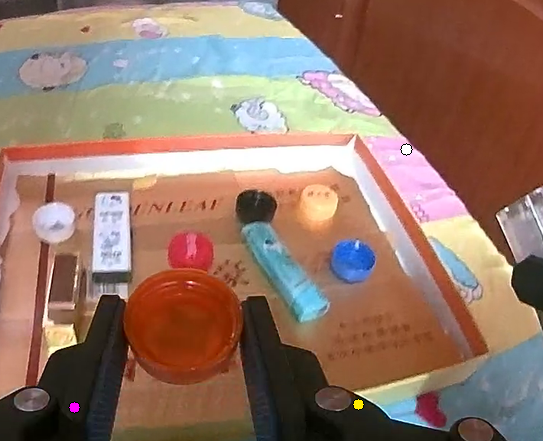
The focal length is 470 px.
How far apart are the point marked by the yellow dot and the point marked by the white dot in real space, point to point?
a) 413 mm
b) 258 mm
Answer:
a) 413 mm
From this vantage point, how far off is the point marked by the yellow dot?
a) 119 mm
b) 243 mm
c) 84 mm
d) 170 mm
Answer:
c) 84 mm
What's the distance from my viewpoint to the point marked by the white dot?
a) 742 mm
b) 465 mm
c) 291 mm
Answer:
b) 465 mm
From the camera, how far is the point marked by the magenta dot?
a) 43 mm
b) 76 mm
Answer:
b) 76 mm
